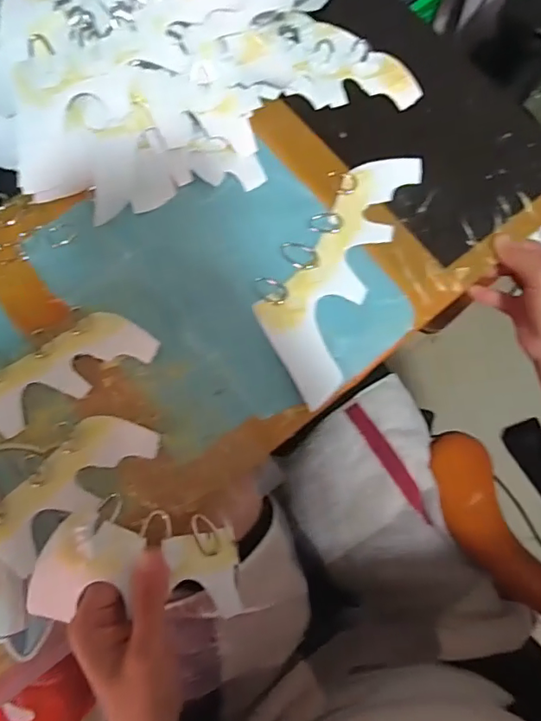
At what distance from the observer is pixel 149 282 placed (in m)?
0.423

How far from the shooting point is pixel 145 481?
38.7cm

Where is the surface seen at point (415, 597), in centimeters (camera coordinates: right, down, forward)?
(12.8, 21.0, 44.8)

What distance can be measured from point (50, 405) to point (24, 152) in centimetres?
21.1

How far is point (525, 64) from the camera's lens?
56.2 cm

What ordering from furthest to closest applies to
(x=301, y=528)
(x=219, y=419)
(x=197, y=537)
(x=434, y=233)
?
1. (x=301, y=528)
2. (x=434, y=233)
3. (x=219, y=419)
4. (x=197, y=537)

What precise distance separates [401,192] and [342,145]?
71 mm

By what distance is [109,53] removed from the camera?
0.401m

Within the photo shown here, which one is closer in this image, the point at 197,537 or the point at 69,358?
the point at 197,537

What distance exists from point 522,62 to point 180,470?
56.5cm

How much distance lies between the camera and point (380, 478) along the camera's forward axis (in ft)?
1.533

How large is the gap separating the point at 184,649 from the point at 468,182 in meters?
0.461

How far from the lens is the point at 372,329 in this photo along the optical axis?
0.421 m

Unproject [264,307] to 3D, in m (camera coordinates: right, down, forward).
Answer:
(-0.005, -0.045, 0.419)

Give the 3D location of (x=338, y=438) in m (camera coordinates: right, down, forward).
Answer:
(0.065, 0.075, 0.486)

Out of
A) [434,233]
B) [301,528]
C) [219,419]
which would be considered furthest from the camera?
[301,528]

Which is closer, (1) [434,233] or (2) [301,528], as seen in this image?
(1) [434,233]

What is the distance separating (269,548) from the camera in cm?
43.2

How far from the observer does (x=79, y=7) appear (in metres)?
0.399

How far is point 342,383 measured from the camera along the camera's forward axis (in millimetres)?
407

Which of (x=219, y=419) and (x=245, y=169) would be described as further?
(x=245, y=169)

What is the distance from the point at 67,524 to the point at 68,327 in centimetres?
16.8

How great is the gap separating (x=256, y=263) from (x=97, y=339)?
0.149 metres
